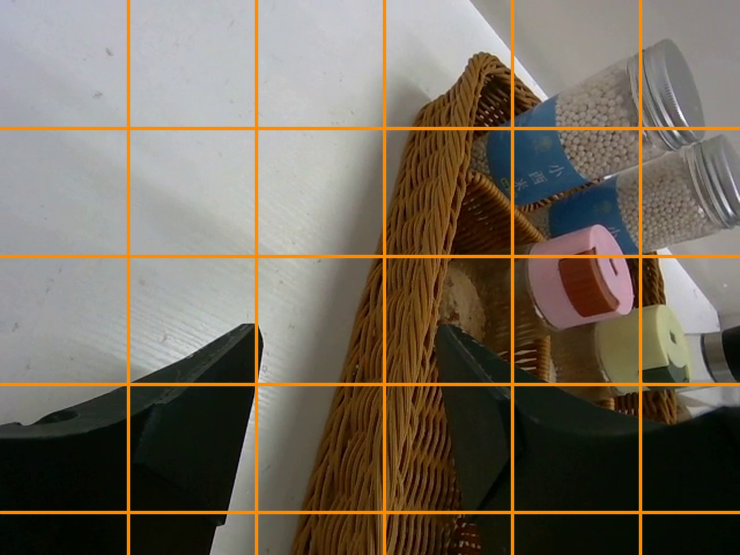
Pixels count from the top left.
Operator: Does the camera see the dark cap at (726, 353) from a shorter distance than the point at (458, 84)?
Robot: No.
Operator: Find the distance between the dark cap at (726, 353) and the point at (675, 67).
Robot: They're about 0.290 m apart.
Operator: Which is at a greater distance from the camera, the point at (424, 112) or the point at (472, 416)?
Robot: The point at (424, 112) sits farther back.
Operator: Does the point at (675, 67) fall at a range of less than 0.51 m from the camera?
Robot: Yes.
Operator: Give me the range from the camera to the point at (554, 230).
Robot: The point at (554, 230) sits about 0.334 m away.
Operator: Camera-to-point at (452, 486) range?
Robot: The camera is 0.264 m from the point at (452, 486).
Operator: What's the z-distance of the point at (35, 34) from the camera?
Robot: Maybe 0.189 m.
